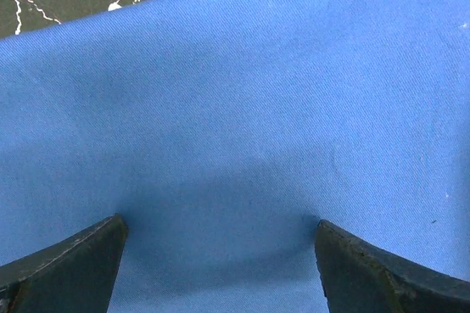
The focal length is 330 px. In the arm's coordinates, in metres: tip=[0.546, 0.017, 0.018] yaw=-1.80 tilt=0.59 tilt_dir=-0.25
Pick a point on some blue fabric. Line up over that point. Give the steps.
Blue fabric: at (230, 114)
Going straight down, the gripper lands at: (217, 225)
Offset right in the image ≈ 0.005 m
Offset up in the image ≈ 0.049 m
Image right, in the arm's axes = (cos(yaw), sin(yaw)) = (cos(-1.80), sin(-1.80)) = (-0.227, -0.974)
Image up, in the arm's axes = (-sin(yaw), cos(yaw)) = (0.974, -0.227)
Move = offset right · image right + offset up · image up = 0.005 · (-0.227, -0.974) + 0.049 · (0.974, -0.227) = (0.047, -0.016) m
New position = tip + move = (0.546, 0.017) + (0.047, -0.016) = (0.593, 0.001) m
Length of the move = √(0.047² + (-0.016)²) = 0.050 m
Already lined up (within 0.02 m)? 0.050 ≥ 0.02, so no
